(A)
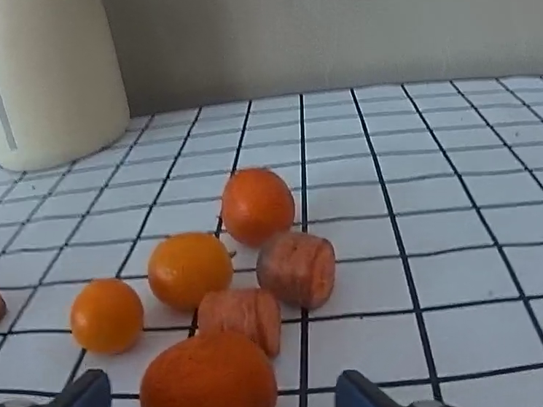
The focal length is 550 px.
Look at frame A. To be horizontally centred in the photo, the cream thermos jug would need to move right.
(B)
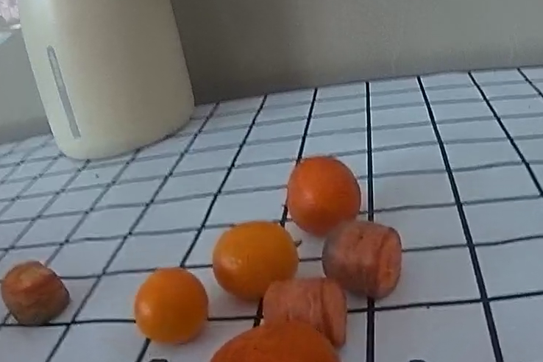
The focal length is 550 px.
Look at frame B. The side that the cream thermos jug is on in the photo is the left.
